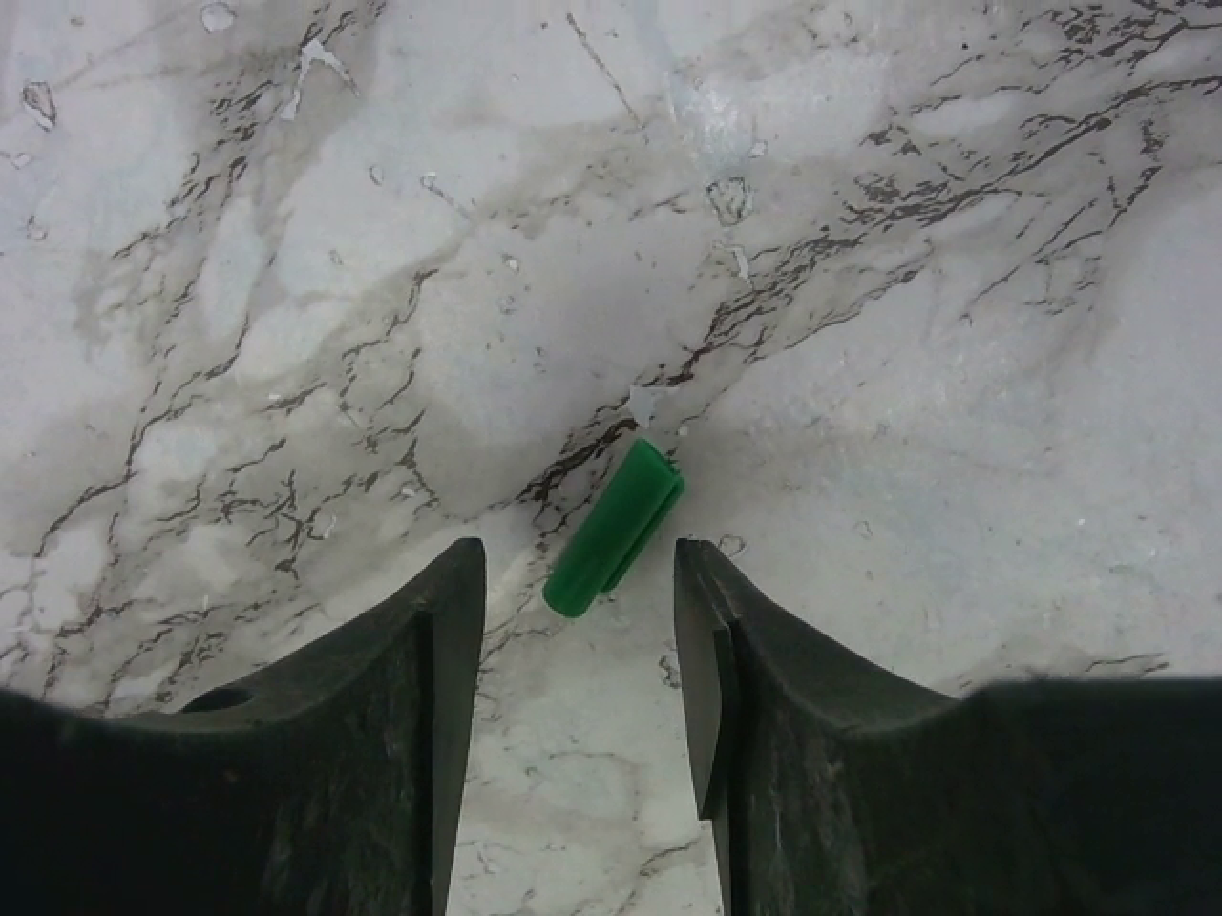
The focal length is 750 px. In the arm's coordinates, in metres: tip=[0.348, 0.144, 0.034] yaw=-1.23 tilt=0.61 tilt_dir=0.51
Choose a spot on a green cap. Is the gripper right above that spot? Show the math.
Green cap: at (642, 491)
Spot straight below the gripper: (586, 535)
Gap right in the picture ≈ 0.011 m
Gap up in the picture ≈ 0.011 m
Picture right, in the arm's axes = (cos(yaw), sin(yaw)) = (cos(-1.23), sin(-1.23)) = (0.334, -0.942)
Picture up, in the arm's axes = (-sin(yaw), cos(yaw)) = (0.942, 0.334)
Move = gap right * picture right + gap up * picture up = 0.011 * (0.334, -0.942) + 0.011 * (0.942, 0.334) = (0.014, -0.007) m
Target = tip + move = (0.348, 0.144) + (0.014, -0.007) = (0.362, 0.137) m
Distance to move = sqrt(0.014^2 + (-0.007)^2) = 0.016 m
Lined up (within 0.02 m)? 0.016 < 0.02, so yes
